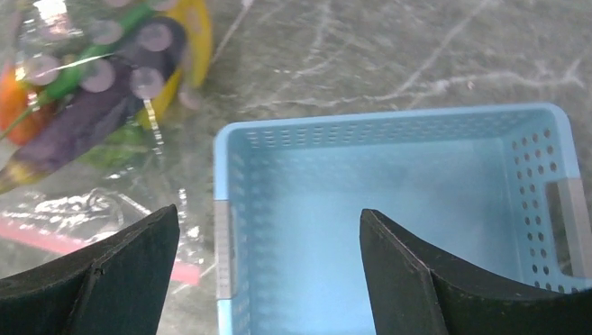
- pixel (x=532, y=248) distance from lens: 37 cm
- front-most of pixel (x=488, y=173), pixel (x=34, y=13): pixel (x=34, y=13)
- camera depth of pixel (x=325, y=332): 38 cm
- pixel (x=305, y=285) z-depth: 39 cm
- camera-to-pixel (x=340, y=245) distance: 39 cm
